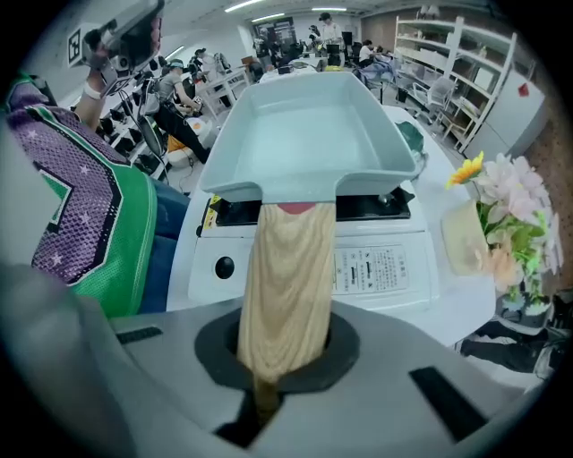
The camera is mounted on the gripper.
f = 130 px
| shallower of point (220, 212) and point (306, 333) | point (306, 333) |
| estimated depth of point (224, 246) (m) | 0.140 |
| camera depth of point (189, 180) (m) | 1.699 |
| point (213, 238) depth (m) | 0.146 |
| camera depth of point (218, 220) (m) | 0.153 |
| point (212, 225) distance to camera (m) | 0.154 |
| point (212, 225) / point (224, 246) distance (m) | 0.034 |
